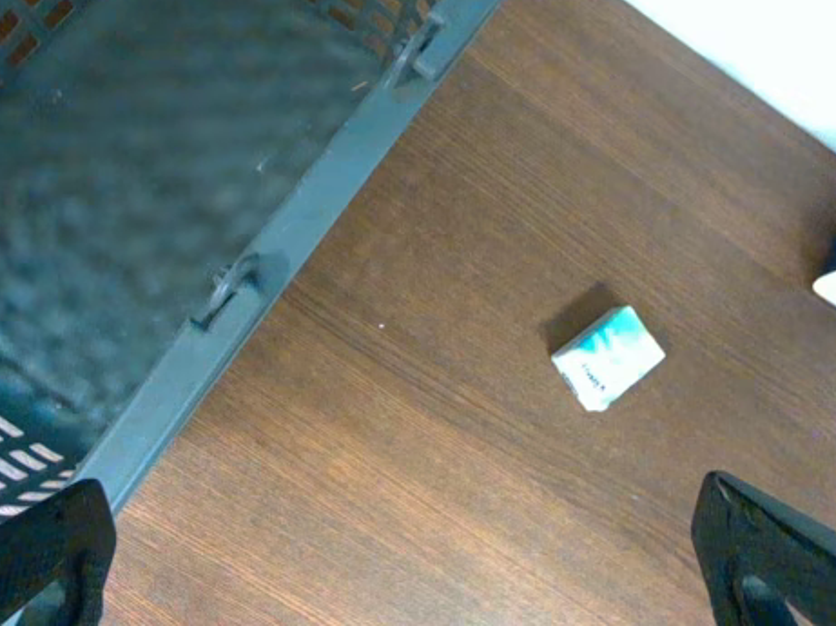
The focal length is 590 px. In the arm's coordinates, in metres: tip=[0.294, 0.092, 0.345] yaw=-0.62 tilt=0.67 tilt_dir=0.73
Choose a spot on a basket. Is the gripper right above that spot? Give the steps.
Basket: at (86, 202)
Spot straight below the gripper: (324, 433)
Gap right in the image ≈ -0.175 m
Gap up in the image ≈ 0.159 m
Image right, in the arm's axes = (cos(yaw), sin(yaw)) = (cos(-0.62), sin(-0.62)) = (0.814, -0.581)
Image up, in the arm's axes = (-sin(yaw), cos(yaw)) = (0.581, 0.814)
Move = gap right * image right + gap up * image up = -0.175 * (0.814, -0.581) + 0.159 * (0.581, 0.814) = (-0.050, 0.231) m
Goal = tip + move = (0.294, 0.092) + (-0.050, 0.231) = (0.244, 0.323) m
Distance to move = sqrt((-0.050)^2 + 0.231^2) = 0.236 m
Lined up (within 0.02 m)? 0.236 >= 0.02, so no
